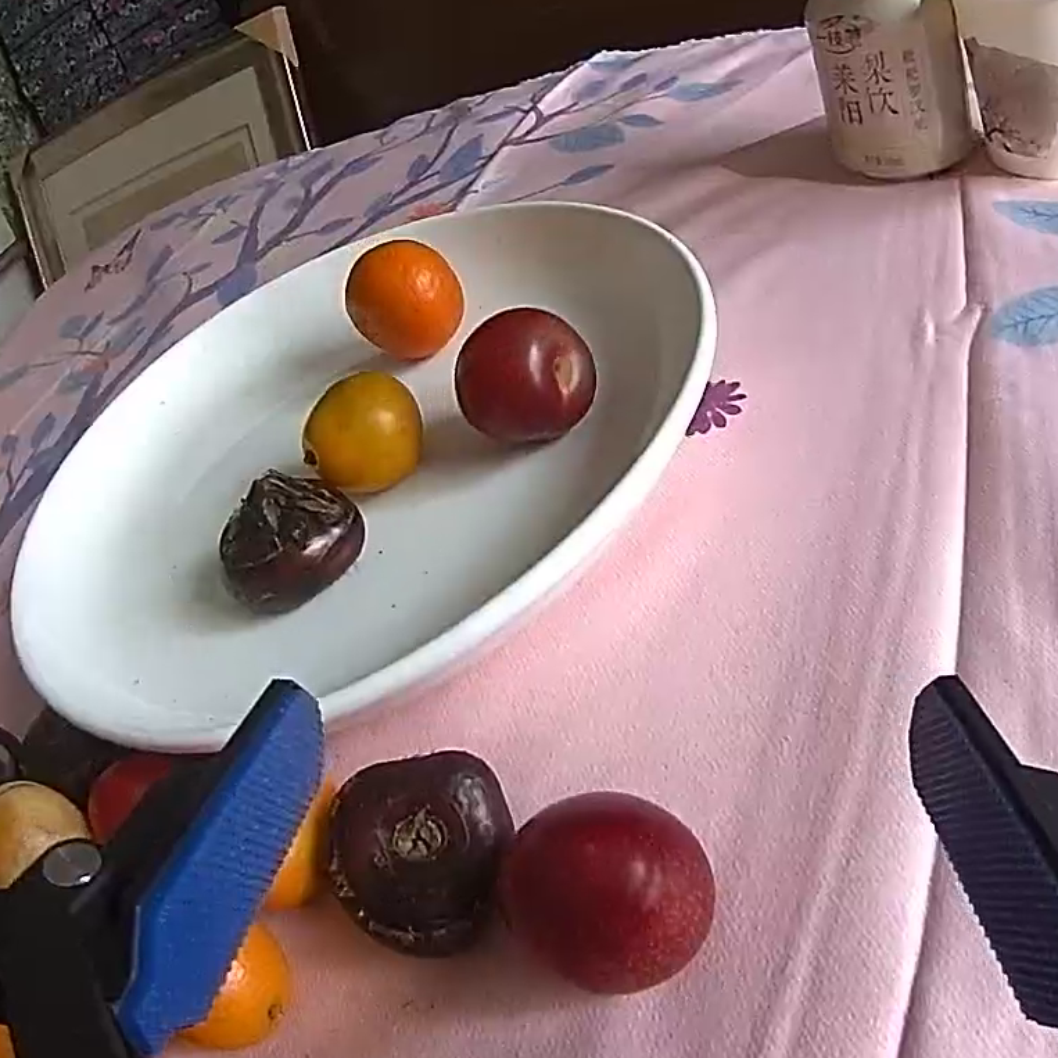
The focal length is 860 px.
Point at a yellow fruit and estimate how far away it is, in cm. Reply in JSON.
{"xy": [363, 426], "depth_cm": 24.4}
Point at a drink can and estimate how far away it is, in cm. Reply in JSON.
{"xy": [879, 13], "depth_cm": 29.1}
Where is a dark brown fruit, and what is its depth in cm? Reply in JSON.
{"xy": [425, 827], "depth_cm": 16.0}
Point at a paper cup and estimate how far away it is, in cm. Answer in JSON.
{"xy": [1033, 13], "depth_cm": 25.2}
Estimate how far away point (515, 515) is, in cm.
24.2
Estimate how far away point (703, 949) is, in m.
0.14
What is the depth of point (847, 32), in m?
0.30
